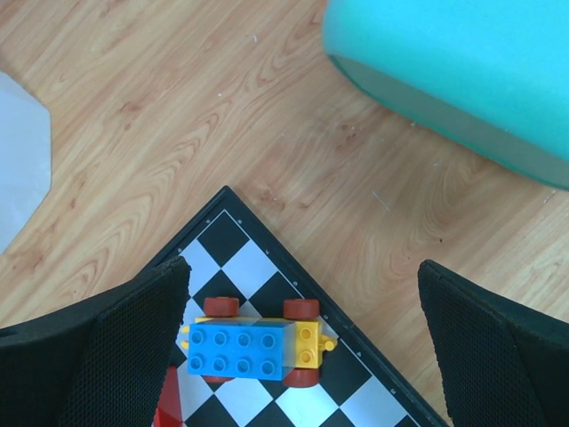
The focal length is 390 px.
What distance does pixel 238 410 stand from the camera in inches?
11.92

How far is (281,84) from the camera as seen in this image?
14.16 inches

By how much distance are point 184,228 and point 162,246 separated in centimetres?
4.2

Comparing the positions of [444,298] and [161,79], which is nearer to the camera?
[444,298]

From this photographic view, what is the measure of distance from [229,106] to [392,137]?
0.511 feet

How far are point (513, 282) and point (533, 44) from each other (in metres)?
0.20

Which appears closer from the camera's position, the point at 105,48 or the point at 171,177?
the point at 171,177

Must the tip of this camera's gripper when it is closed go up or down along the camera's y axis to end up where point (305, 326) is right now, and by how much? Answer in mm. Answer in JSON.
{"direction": "down", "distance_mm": 60}

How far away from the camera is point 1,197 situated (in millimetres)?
374

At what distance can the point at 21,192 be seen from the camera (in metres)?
0.39

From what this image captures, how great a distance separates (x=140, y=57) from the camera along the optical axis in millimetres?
406

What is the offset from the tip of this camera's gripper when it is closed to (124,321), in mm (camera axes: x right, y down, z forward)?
(-48, 8, -49)

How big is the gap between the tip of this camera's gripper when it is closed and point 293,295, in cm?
16.4

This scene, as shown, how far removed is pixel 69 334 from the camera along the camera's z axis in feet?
0.26

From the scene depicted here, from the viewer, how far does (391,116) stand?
0.33 metres

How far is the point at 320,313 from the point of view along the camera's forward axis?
29.9 cm

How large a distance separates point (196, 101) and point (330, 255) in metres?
0.20

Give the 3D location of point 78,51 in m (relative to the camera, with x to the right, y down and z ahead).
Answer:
(-0.224, -0.177, 0.428)

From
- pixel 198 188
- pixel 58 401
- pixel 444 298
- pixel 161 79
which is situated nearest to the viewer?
pixel 58 401

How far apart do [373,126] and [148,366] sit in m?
0.27

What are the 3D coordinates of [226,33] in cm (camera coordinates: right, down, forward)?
(-5.7, -17.8, 38.4)

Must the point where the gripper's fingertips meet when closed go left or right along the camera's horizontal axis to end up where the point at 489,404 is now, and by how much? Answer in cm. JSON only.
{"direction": "right", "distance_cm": 4.3}

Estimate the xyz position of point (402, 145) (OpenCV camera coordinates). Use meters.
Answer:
(0.100, -0.058, 0.321)

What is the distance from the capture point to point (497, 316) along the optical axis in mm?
87

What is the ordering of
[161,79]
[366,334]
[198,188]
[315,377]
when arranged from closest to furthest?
[315,377] < [366,334] < [198,188] < [161,79]

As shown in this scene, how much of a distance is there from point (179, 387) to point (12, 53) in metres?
0.42

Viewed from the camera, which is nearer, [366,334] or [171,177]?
[366,334]
